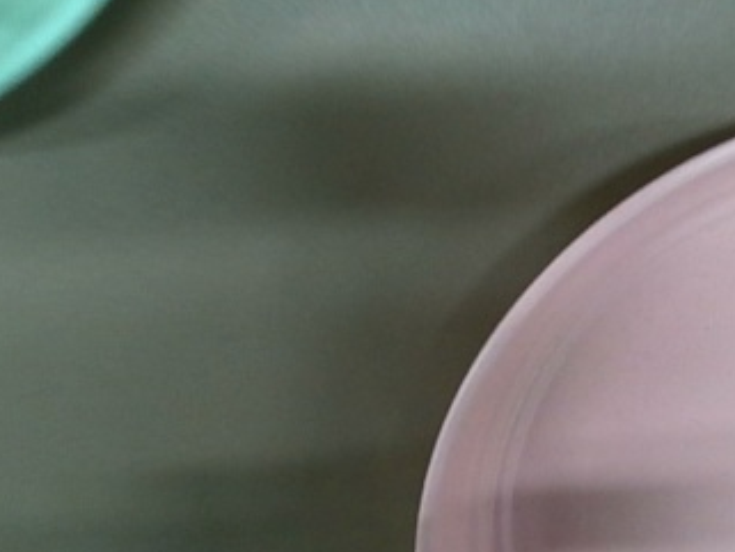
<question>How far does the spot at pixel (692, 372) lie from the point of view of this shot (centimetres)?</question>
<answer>about 19 centimetres</answer>
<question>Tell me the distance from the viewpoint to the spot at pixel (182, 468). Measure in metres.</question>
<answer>about 0.21 metres</answer>
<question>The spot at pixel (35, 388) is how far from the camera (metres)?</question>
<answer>about 0.21 metres</answer>
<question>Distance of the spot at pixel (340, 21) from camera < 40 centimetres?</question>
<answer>yes</answer>
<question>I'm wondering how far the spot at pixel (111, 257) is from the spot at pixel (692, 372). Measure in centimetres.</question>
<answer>about 13 centimetres</answer>
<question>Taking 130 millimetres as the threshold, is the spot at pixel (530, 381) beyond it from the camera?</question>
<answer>yes</answer>
